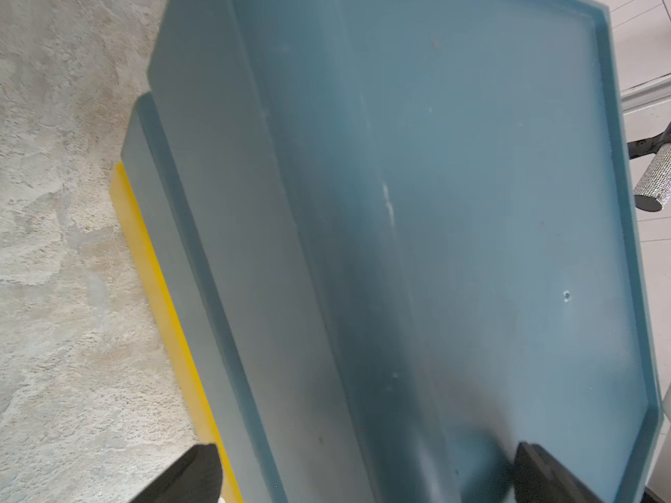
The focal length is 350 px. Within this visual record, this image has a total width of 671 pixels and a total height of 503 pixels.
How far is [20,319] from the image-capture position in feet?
0.678

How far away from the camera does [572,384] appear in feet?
0.396

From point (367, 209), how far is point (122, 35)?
10.08 inches

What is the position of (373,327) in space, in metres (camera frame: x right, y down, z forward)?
(0.007, 0.013, 0.063)

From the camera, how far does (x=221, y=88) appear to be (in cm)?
7.3

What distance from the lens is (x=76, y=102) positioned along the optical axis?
8.81 inches

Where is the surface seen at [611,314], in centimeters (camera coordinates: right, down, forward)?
(13.0, 2.8, 14.8)

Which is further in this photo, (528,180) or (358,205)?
(528,180)

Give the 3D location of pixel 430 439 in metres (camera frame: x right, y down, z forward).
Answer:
(0.019, 0.034, 0.066)

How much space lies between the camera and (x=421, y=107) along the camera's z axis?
0.082 metres

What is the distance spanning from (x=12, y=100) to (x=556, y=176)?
0.909 feet

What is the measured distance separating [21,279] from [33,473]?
0.099 meters

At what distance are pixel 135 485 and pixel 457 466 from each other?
23.1 centimetres

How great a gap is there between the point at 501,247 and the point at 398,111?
52mm

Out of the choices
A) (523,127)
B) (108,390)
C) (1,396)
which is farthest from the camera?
(108,390)

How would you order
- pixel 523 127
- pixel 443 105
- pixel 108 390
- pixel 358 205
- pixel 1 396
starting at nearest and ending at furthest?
pixel 358 205 < pixel 443 105 < pixel 523 127 < pixel 1 396 < pixel 108 390

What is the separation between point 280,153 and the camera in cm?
6.4

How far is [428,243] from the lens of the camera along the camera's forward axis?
8.2cm

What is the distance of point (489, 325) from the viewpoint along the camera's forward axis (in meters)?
0.095

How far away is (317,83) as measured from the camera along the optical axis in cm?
6.0

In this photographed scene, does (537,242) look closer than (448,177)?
No

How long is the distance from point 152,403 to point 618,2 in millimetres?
744

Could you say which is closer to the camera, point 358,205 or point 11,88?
point 358,205
